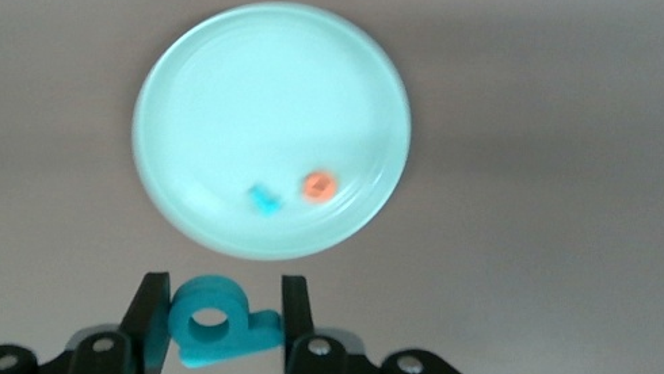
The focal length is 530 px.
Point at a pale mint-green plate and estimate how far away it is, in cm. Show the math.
Position in the image: (275, 92)
Edge pixels: (133, 131), (409, 131)
Apparent size = 409 - 133 = 276 px
Real size ≈ 19.9 cm
Distance from the camera = focal length · real size / apparent size = 530 · 19.9 / 276 = 38.2 cm
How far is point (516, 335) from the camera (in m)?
0.47
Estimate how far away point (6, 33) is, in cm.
38.1
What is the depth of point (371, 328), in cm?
47.2
